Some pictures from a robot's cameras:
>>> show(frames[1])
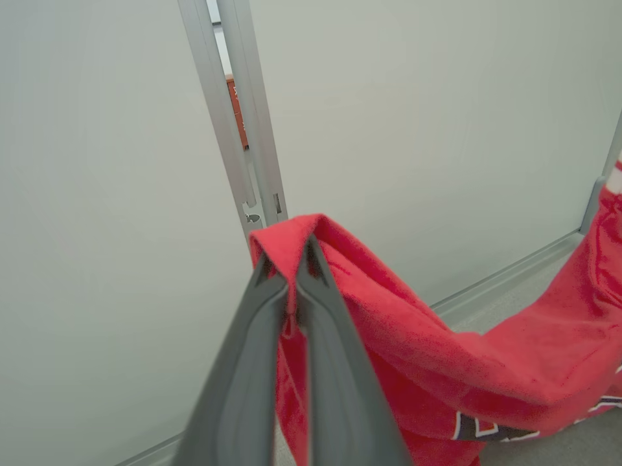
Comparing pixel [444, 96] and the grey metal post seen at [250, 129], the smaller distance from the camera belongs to the grey metal post seen at [250, 129].
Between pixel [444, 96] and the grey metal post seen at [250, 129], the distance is 319 millimeters.
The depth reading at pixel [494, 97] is 558 millimeters.
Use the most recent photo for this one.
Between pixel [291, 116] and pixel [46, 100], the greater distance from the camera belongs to pixel [291, 116].
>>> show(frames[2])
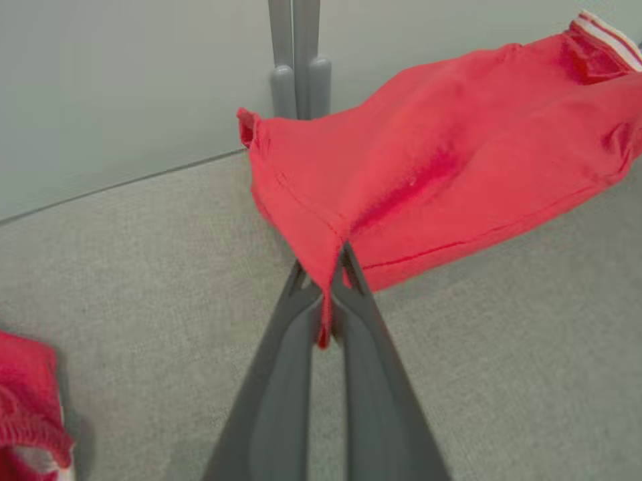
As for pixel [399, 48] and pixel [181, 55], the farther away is pixel [399, 48].
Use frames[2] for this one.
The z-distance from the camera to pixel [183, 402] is 190 millimeters.
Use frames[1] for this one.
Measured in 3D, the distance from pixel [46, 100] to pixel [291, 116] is 286 millimeters.
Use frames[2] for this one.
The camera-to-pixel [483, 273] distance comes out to 234 millimeters.
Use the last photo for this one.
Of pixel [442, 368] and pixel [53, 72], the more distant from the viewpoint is pixel [53, 72].
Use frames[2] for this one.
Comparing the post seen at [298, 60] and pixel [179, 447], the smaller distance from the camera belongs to pixel [179, 447].
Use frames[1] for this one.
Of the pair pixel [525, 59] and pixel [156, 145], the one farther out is pixel [525, 59].
